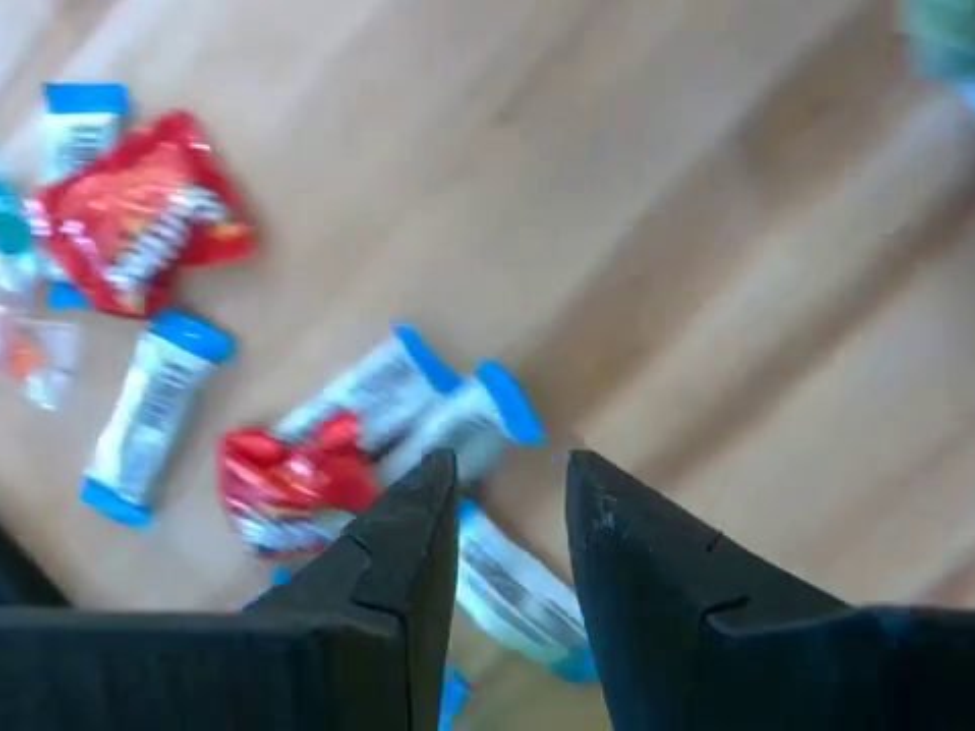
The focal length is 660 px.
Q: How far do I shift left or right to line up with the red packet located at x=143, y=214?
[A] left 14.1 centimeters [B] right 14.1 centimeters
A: A
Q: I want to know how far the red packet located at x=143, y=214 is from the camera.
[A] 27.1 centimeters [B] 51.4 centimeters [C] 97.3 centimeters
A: A
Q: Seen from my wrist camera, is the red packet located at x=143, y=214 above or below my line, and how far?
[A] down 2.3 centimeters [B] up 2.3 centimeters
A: B
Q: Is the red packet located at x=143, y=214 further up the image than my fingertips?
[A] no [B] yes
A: B
